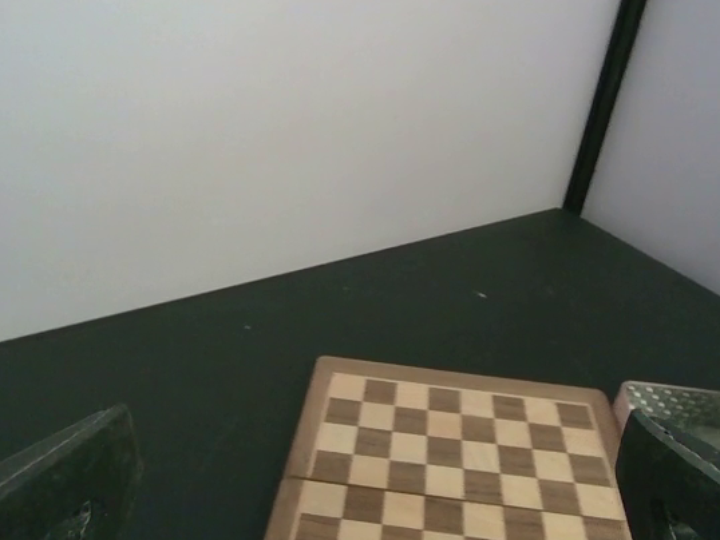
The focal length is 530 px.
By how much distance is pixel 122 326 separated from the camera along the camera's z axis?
0.596m

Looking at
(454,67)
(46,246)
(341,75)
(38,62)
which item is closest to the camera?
(38,62)

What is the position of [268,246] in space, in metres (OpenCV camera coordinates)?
(-0.121, -0.031, 0.703)

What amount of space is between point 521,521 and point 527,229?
1.754ft

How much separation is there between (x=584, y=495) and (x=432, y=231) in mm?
493

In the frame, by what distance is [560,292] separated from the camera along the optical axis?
27.23 inches

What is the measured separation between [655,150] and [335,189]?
0.508 m

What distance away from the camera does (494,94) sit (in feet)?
2.465

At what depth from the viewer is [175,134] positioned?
1.873 ft

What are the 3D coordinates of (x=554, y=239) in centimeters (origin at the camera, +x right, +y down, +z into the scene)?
(30.6, -4.7, 81.3)

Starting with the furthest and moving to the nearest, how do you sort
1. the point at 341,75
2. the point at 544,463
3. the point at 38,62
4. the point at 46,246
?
the point at 341,75, the point at 46,246, the point at 38,62, the point at 544,463

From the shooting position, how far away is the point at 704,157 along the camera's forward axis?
731mm

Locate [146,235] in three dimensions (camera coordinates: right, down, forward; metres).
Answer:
(-0.247, -0.040, 0.615)

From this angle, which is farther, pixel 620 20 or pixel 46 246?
pixel 620 20

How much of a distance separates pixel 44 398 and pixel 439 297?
441mm

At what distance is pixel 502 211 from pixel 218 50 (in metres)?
0.538

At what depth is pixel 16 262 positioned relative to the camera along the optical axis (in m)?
0.562

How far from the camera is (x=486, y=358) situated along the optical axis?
0.575 m

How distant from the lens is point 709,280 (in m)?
0.760

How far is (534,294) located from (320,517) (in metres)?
0.421

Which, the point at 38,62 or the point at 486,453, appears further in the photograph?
the point at 38,62

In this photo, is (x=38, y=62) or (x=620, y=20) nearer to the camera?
(x=38, y=62)

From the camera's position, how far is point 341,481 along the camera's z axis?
1.353 ft
